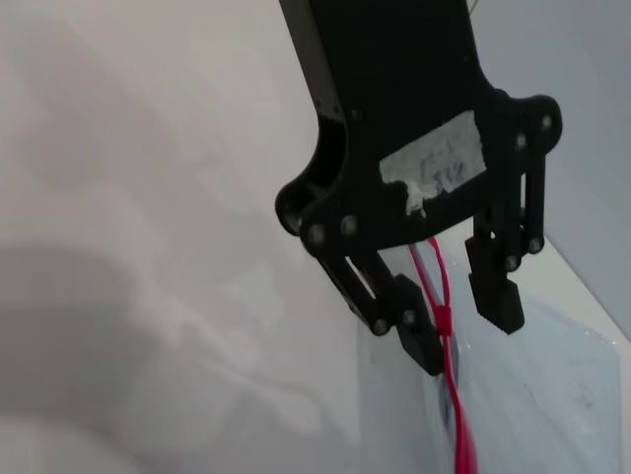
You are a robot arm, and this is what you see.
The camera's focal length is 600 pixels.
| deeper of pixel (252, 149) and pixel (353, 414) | pixel (252, 149) |
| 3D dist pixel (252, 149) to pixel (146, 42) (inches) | 5.6 |
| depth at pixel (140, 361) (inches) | 12.3 |
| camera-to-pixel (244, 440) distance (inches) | 11.9 |
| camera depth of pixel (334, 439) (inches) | 12.5 |
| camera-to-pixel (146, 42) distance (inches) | 19.8 |
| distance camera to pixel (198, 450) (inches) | 11.5 |
